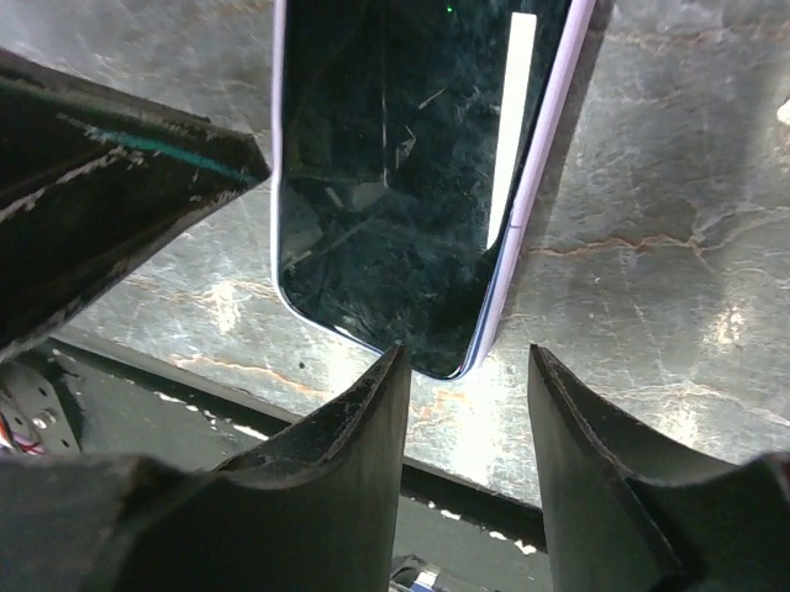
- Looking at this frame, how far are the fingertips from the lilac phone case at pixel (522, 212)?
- That's about 4.4 cm.
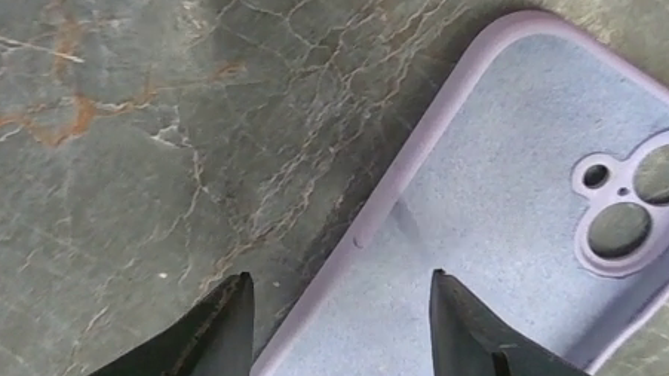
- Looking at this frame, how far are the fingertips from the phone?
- That's about 5.9 cm.
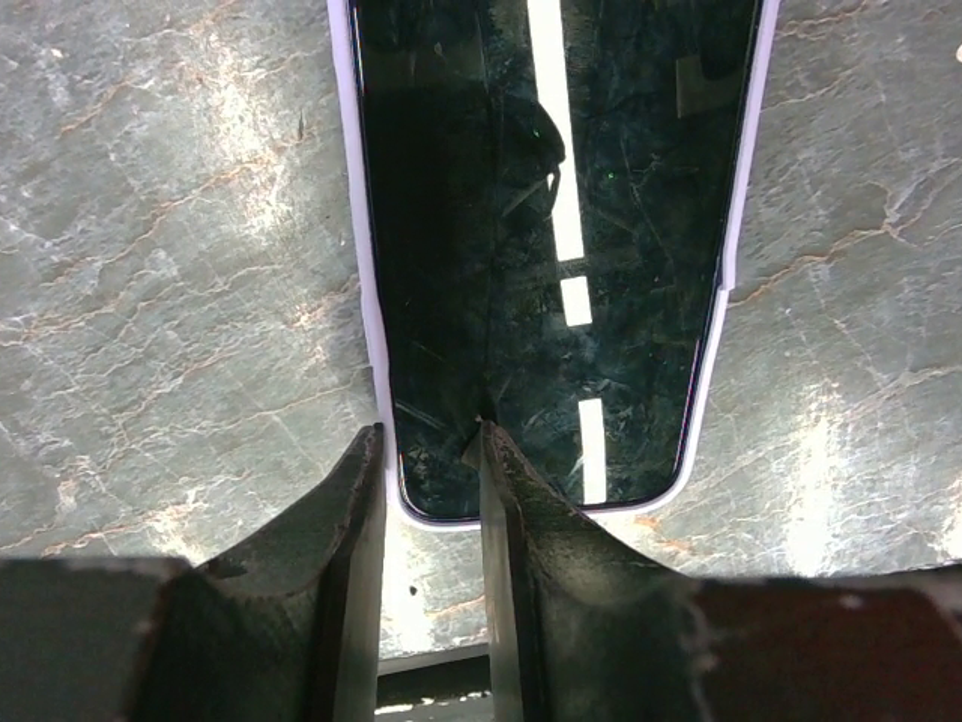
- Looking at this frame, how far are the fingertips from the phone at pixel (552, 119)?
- That's about 7.3 cm.
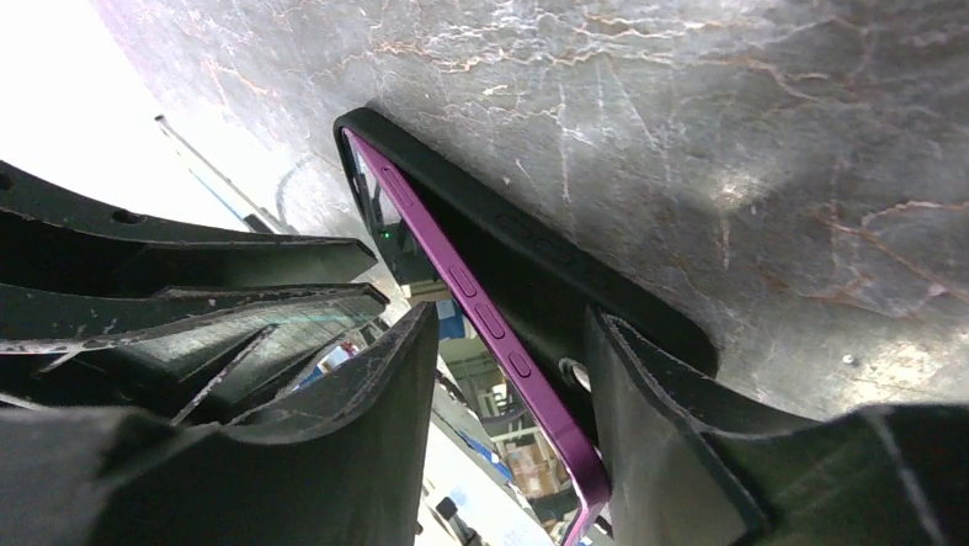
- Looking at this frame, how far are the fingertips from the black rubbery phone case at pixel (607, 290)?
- That's about 2.9 cm.
